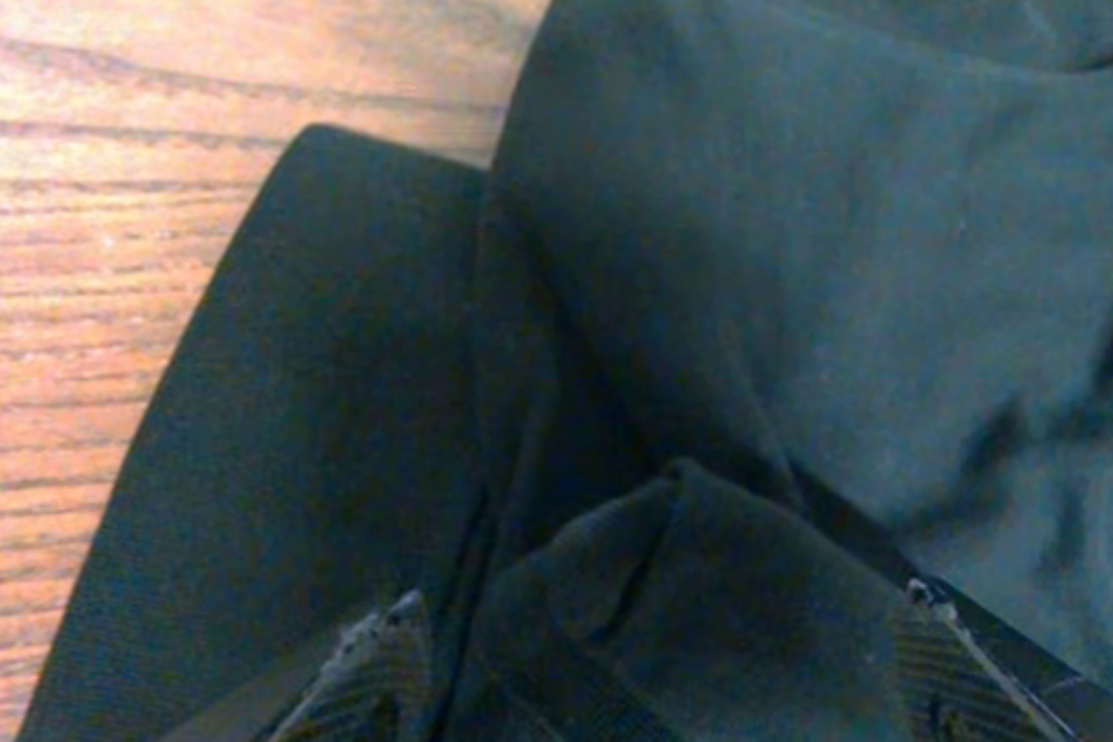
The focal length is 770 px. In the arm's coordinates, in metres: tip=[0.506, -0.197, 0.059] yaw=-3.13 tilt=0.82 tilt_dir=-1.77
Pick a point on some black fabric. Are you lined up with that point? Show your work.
Black fabric: at (928, 233)
Where the gripper would land if lowered straight down: (601, 620)
Gap right in the image ≈ 0.083 m
Gap up in the image ≈ 0.095 m
Image right, in the arm's axes = (cos(yaw), sin(yaw)) = (cos(-3.13), sin(-3.13)) = (-1.000, -0.012)
Image up, in the arm's axes = (-sin(yaw), cos(yaw)) = (0.012, -1.000)
Move = gap right × image right + gap up × image up = 0.083 × (-1.000, -0.012) + 0.095 × (0.012, -1.000) = (-0.082, -0.096) m
Target = tip + move = (0.506, -0.197) + (-0.082, -0.096) = (0.424, -0.293) m
Length of the move = √((-0.082)² + (-0.096)²) = 0.126 m
Lined up (within 0.02 m)? 0.126 ≥ 0.02, so no
